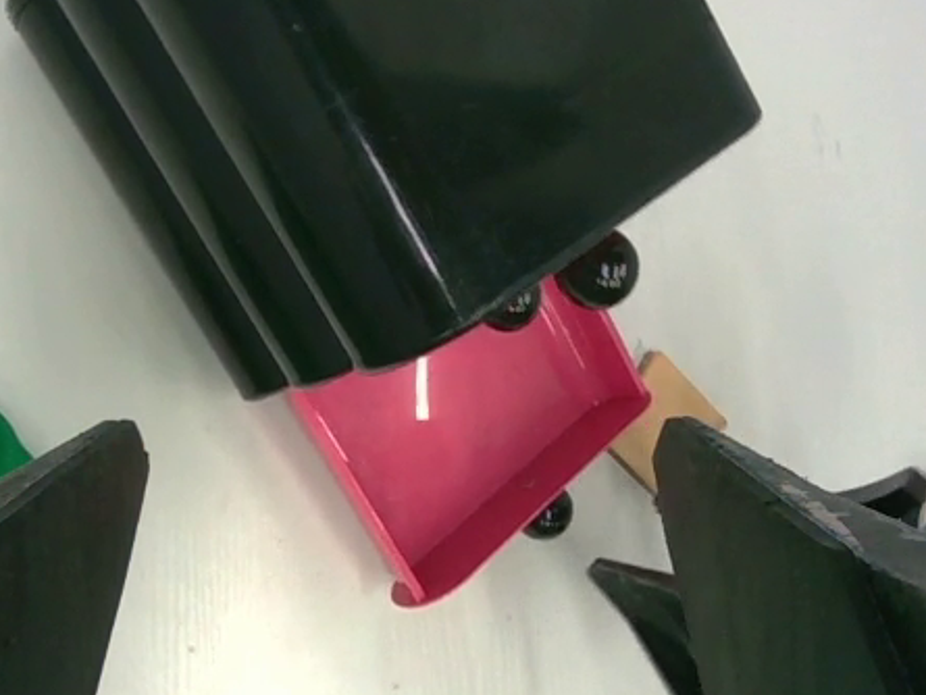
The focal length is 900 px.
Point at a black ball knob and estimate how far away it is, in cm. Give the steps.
Location: (600, 275)
Opposite edges: (573, 299), (636, 251)
Apparent span = √((636 − 573)² + (299 − 251)²) = 79 px
Actual span ≈ 2.8 cm
Depth = focal length × actual span ÷ apparent span = 900 × 2.8 ÷ 79 = 31.9 cm
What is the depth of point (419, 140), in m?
0.260
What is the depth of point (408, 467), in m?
0.436
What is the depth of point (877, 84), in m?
0.683
